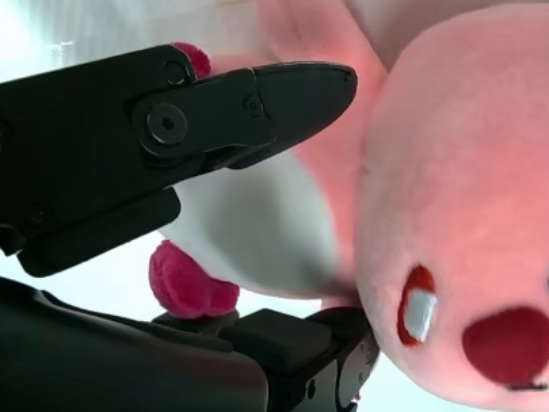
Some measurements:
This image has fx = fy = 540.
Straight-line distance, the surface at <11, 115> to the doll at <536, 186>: 9.9 centimetres.
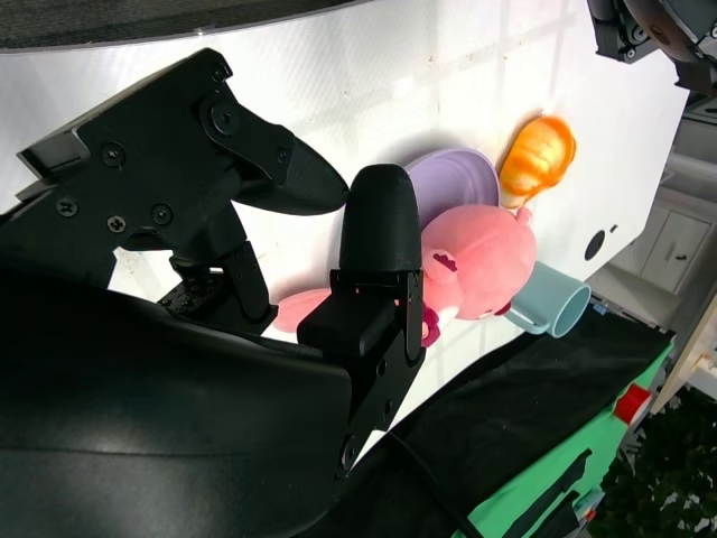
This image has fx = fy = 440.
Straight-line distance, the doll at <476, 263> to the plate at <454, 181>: 11.0 centimetres.
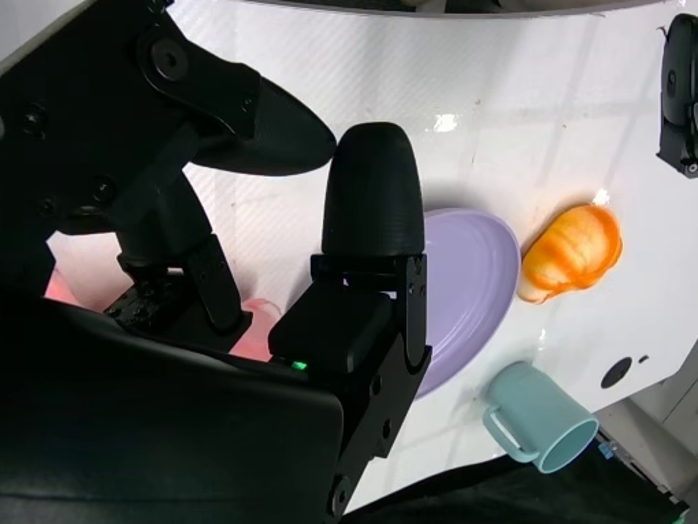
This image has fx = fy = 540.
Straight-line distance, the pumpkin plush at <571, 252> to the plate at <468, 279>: 9.0 centimetres.
